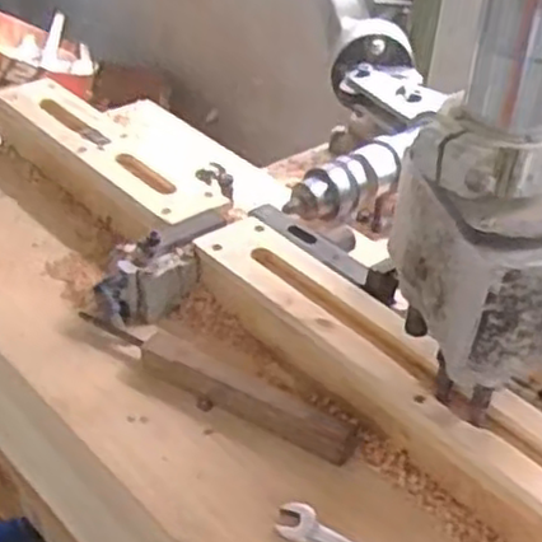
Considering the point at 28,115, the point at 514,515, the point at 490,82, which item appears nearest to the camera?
the point at 490,82

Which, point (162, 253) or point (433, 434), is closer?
point (433, 434)

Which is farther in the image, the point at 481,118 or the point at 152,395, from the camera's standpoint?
the point at 152,395

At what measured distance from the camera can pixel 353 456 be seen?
0.611 meters

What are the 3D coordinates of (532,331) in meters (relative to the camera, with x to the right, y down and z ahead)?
(0.147, 0.034, 0.489)

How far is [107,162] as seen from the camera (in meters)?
0.840

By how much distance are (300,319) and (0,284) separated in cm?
27.7

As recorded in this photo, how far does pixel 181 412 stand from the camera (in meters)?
0.644

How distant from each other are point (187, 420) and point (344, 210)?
0.941 feet

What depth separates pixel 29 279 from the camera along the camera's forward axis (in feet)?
2.496

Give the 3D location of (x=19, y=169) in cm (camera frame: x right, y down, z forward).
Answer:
(-26.1, -10.3, 93.1)

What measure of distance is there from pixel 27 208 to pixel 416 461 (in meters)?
0.473

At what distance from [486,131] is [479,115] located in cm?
1.1

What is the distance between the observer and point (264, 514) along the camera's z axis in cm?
56.8

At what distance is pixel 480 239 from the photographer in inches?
18.22

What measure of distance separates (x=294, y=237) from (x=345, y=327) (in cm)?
12.5

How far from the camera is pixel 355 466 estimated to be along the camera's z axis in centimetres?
60.6

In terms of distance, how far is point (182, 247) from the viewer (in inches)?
28.64

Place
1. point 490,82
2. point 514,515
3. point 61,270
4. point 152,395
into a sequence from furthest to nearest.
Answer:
point 61,270 → point 152,395 → point 514,515 → point 490,82

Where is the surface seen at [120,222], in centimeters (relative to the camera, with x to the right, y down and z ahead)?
(-14.1, -4.4, 83.0)

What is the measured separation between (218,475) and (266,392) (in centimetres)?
7.9

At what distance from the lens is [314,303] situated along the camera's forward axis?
66.2cm
